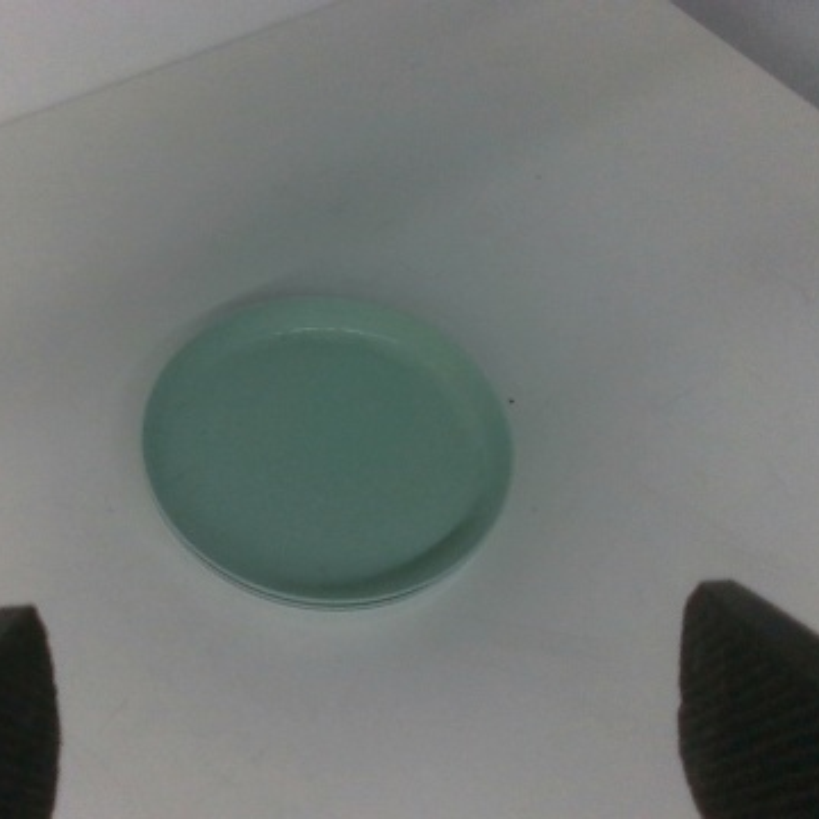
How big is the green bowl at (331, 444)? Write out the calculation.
True size ≈ 19.3 cm
Edge pixels: (144, 451), (510, 451)
Apparent size = 510 - 144 = 366 px
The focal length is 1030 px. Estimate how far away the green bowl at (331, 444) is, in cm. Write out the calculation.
Distance = focal length · true size / apparent size = 1030 · 19.3 / 366 = 54.3 cm
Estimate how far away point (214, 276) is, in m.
0.634
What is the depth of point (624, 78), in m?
0.783
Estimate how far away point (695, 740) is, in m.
0.115
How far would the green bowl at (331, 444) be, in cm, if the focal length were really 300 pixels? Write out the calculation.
Distance = focal length · true size / apparent size = 300 · 19.3 / 366 = 15.8 cm
